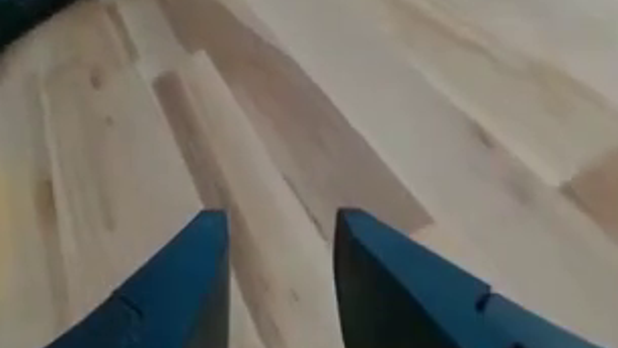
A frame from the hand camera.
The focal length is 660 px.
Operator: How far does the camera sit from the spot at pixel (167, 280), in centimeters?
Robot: I'd say 7.7 cm.
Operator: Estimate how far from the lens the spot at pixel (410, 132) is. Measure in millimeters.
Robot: About 322 mm.
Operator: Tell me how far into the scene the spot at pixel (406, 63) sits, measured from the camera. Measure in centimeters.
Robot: 35.4 cm or so.
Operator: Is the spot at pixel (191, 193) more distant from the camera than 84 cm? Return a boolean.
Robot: False
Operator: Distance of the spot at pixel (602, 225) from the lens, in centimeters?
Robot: It's roughly 25.5 cm from the lens.
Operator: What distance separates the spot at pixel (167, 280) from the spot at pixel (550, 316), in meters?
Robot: Around 0.195 m, point to point.
